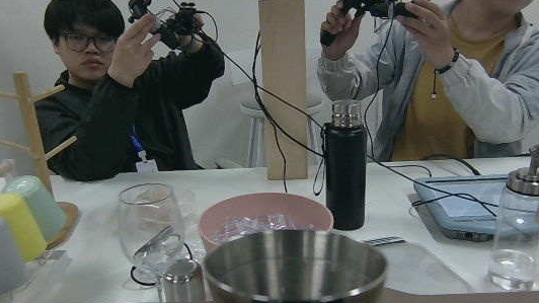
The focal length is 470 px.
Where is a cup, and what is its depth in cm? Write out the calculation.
Position in the image: (50, 216)
Opposite edges: (14, 178), (61, 230)
Span in pixels = √((61 − 14)² + (230 − 178)²) = 70 px
Real span ≈ 10.1 cm
Depth = focal length × real span / span in pixels = 470 × 10.1 / 70 = 67.8 cm
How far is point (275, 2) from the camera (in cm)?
94.6
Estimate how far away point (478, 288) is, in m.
0.666
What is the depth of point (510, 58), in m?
1.171
